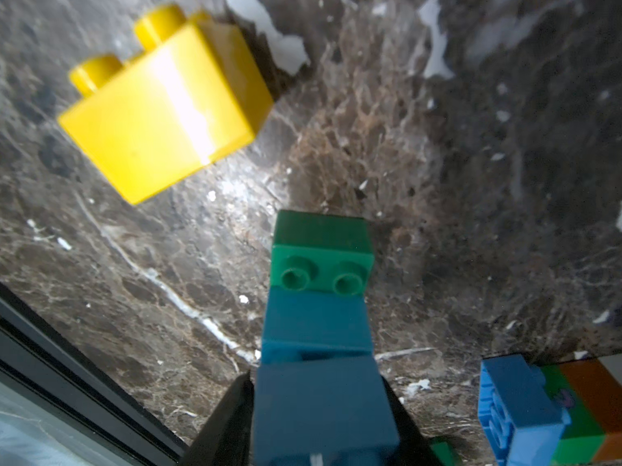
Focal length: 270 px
(1) How far should you strafe to line up with the yellow brick located at (167, 113)?
Solution: Left by 2.6 cm.
(2) Gripper-frame vertical error to the yellow brick located at (167, 113)?
Solution: Up by 8.3 cm.
